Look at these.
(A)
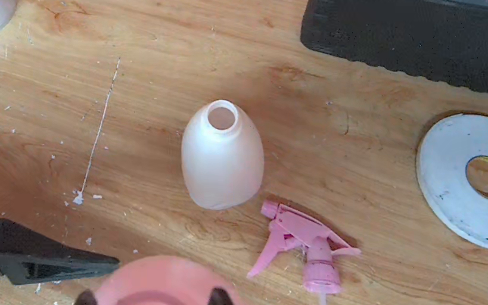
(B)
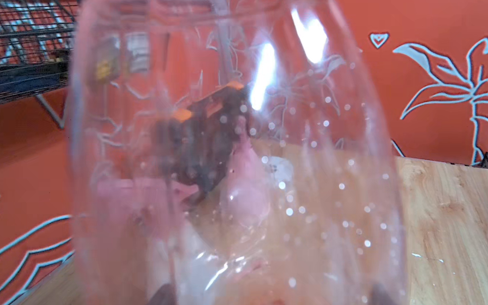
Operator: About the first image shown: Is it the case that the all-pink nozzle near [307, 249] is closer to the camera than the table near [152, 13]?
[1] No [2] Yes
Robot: [2] Yes
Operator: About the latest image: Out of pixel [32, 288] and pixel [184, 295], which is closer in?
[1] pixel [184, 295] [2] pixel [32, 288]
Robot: [1] pixel [184, 295]
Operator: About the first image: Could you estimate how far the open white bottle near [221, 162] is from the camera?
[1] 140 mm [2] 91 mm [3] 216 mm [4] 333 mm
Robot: [4] 333 mm
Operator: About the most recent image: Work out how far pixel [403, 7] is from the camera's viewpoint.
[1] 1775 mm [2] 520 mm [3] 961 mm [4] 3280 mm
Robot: [2] 520 mm
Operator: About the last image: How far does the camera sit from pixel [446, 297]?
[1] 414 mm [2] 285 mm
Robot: [2] 285 mm
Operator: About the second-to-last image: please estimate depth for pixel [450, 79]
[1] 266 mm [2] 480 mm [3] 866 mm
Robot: [2] 480 mm
